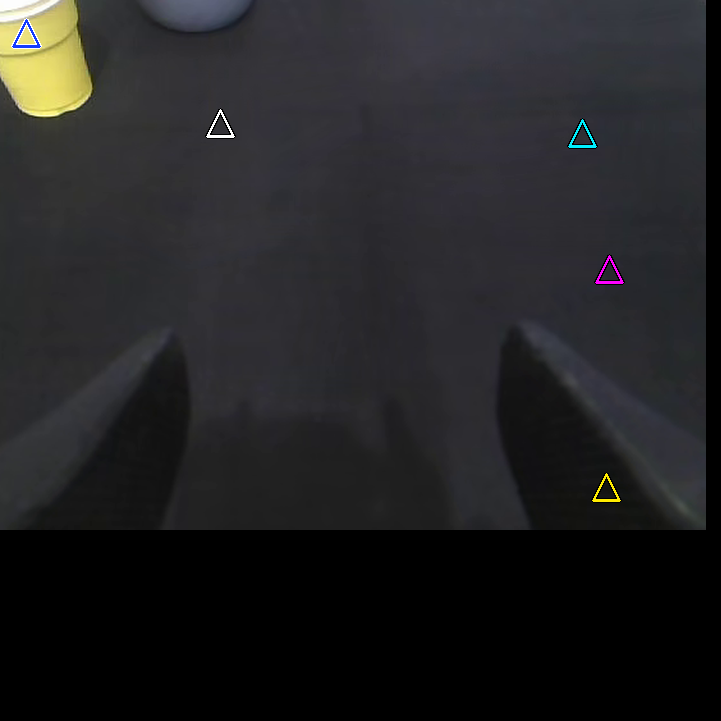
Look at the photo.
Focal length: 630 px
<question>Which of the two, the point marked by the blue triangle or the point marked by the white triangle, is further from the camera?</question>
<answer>Farther: the point marked by the white triangle</answer>
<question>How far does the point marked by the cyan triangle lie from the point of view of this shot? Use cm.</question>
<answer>37.0 cm.</answer>
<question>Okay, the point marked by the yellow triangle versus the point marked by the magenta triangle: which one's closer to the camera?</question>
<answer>the point marked by the yellow triangle</answer>
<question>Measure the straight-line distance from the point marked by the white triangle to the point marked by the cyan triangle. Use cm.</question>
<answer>That's roughly 21.7 cm.</answer>
